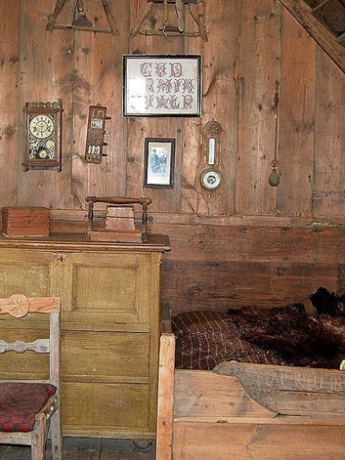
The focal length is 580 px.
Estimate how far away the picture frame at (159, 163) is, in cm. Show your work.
Edges: (160, 138), (158, 187)
Actual size ≈ 30.0 cm
Size in the image = √((160 − 158)² + (187 − 138)²) = 49 px
Depth = focal length × actual size / size in the image = 580 × 30.0 / 49 = 355.1 cm
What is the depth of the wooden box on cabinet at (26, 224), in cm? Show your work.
Edges: (2, 222), (50, 222)
Actual size ≈ 26.1 cm
Size in the image = 50 − 2 = 48 px
Depth = focal length × actual size / size in the image = 580 × 26.1 / 48 = 315.4 cm
